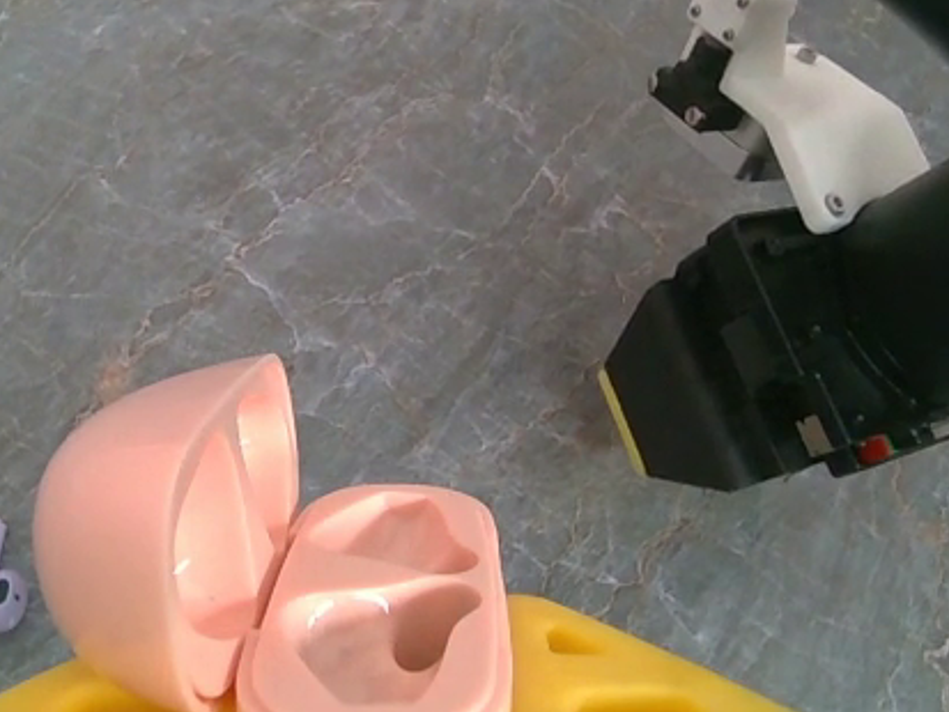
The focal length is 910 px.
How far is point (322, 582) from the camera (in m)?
0.075
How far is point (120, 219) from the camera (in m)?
0.323
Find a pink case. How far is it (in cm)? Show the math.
Position in the image: (375, 658)
Opposite edges: (49, 609), (506, 609)
Span in the image = 506 − 49 = 457 px
Real span ≈ 3.5 cm
Depth = focal length × real span ÷ span in the image = 910 × 3.5 ÷ 457 = 7.0 cm
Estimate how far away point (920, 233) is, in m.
0.204
